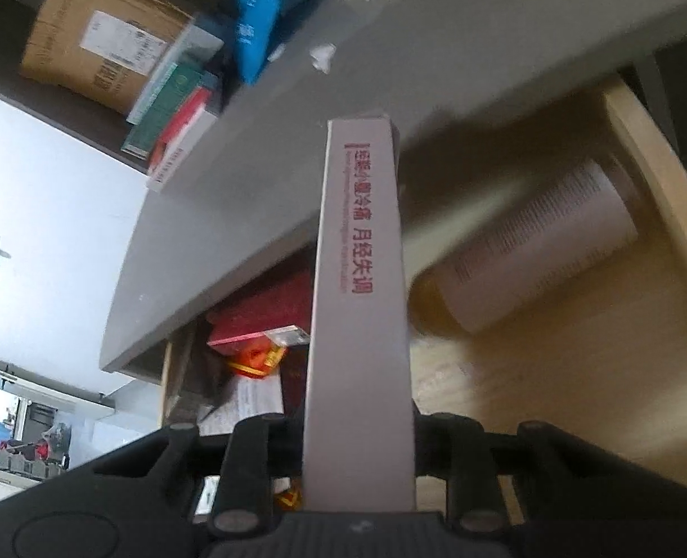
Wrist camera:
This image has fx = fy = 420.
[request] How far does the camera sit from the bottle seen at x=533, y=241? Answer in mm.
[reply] 190
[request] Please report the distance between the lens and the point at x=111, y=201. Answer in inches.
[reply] 40.6
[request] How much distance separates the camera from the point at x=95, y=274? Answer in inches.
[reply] 53.6
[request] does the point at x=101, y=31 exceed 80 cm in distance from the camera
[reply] No
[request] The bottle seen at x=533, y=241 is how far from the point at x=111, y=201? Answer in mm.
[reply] 1142
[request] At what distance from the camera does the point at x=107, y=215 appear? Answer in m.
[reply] 1.085
